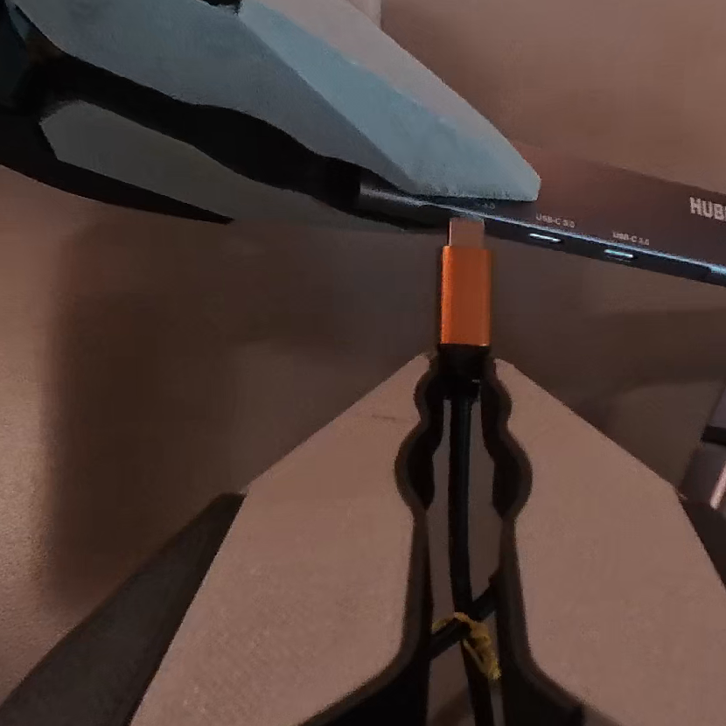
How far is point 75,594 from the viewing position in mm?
187

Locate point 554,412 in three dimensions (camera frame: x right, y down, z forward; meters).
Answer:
(0.032, 0.008, 0.110)

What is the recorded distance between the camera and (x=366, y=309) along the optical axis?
209mm

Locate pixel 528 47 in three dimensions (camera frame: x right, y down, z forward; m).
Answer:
(0.058, -0.103, 0.240)

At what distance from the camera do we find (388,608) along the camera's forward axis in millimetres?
76

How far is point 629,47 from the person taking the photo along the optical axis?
0.769 feet

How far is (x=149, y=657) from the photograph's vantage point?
0.07m

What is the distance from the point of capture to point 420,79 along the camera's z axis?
0.13 metres

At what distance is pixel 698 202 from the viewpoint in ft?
0.52

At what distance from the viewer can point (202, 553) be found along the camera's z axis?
3.46 inches

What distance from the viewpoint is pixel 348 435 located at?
109 millimetres
